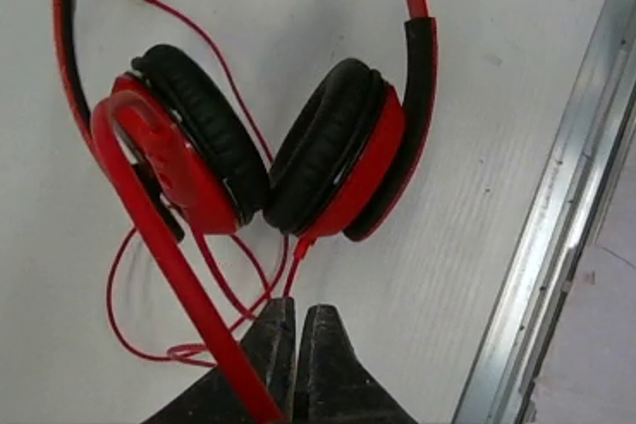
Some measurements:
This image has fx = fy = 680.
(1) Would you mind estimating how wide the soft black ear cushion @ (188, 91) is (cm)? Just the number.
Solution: 2.1
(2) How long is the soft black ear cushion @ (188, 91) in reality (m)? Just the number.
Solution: 0.077
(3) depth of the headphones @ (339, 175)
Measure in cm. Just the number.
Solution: 28.0
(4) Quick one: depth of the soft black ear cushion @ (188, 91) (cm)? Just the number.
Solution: 26.3
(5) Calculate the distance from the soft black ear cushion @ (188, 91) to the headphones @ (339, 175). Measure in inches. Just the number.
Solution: 2.7
